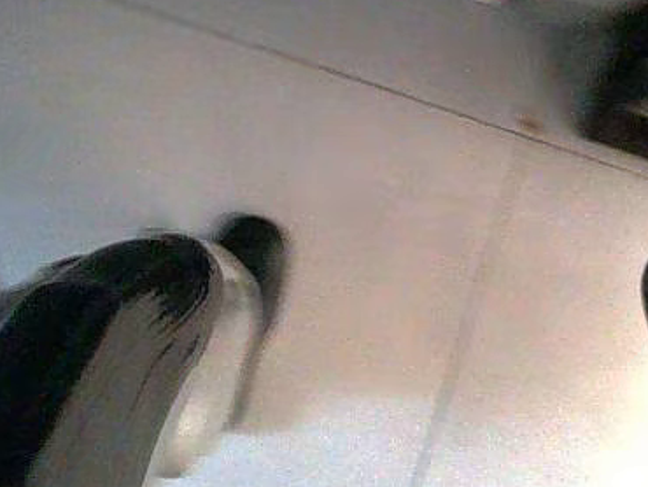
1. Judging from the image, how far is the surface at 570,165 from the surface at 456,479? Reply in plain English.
Straight-line distance, the surface at 570,165 to the surface at 456,479: 29.4 cm.
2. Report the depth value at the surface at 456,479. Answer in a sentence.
The estimated depth of the surface at 456,479 from the camera is 62.4 cm.
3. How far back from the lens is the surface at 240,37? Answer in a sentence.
Relative to the camera, the surface at 240,37 sits at a depth of 61.5 cm.
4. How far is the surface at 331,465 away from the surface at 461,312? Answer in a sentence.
The actual distance between the surface at 331,465 and the surface at 461,312 is close to 18.5 cm.
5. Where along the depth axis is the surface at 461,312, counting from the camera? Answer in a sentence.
In camera coordinates, the surface at 461,312 has a depth of 61.5 cm.
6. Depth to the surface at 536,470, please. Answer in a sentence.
The photo places the surface at 536,470 at a depth of 62.7 cm.
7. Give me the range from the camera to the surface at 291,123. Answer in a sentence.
From the lens, the surface at 291,123 is about 62.5 cm away.
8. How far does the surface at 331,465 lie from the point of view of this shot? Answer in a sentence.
In camera coordinates, the surface at 331,465 has a depth of 65.6 cm.
